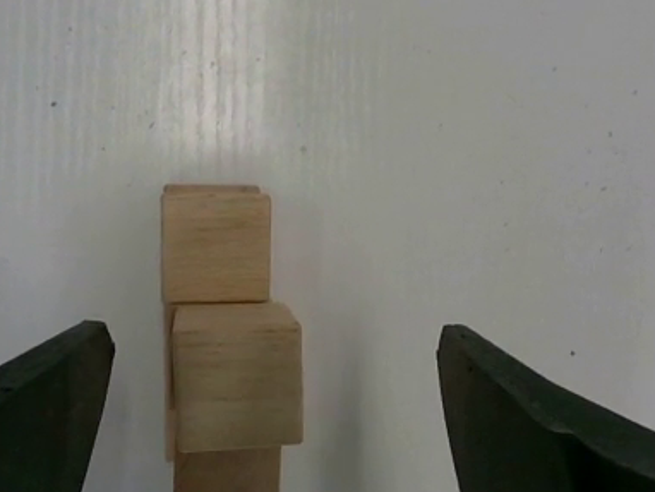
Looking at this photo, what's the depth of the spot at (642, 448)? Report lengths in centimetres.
8.1
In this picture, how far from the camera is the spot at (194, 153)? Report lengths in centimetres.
21.9
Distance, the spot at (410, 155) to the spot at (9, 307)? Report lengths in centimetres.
14.2
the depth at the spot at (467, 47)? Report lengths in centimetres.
23.4
